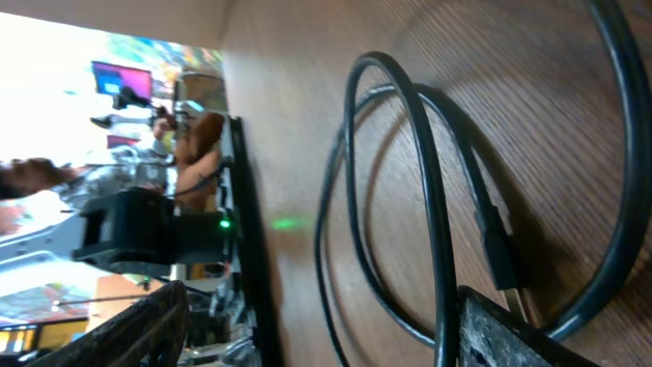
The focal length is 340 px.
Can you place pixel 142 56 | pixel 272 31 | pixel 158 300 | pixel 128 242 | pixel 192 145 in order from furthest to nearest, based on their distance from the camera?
pixel 142 56, pixel 192 145, pixel 272 31, pixel 128 242, pixel 158 300

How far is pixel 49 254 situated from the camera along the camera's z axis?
32.9 cm

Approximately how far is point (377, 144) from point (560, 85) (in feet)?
0.321

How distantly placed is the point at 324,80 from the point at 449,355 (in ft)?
0.700

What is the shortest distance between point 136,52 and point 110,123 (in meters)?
0.544

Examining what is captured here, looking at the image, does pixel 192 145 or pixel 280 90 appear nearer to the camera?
pixel 280 90

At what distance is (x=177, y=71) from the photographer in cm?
244.2

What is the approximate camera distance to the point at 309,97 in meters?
0.285

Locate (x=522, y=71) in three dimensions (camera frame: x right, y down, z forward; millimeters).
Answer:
(68, -39, 116)

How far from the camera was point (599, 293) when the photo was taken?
91mm

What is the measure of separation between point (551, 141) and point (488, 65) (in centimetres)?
4.0

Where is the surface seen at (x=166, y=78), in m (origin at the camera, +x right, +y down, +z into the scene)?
(-1.170, -0.771, 2.440)

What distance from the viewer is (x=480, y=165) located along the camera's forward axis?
13.0cm

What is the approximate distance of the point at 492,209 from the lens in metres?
0.121

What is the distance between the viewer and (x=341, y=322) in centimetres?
22.0

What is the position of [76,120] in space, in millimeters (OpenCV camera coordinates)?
(-1812, -455, 2399)

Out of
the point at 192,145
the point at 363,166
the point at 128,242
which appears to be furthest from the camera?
the point at 192,145

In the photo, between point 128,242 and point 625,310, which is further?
point 128,242

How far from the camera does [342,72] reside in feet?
0.766

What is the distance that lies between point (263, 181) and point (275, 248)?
0.086 metres

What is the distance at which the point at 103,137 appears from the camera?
251.8cm

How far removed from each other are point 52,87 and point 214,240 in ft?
8.602

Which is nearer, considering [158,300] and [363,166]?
[158,300]
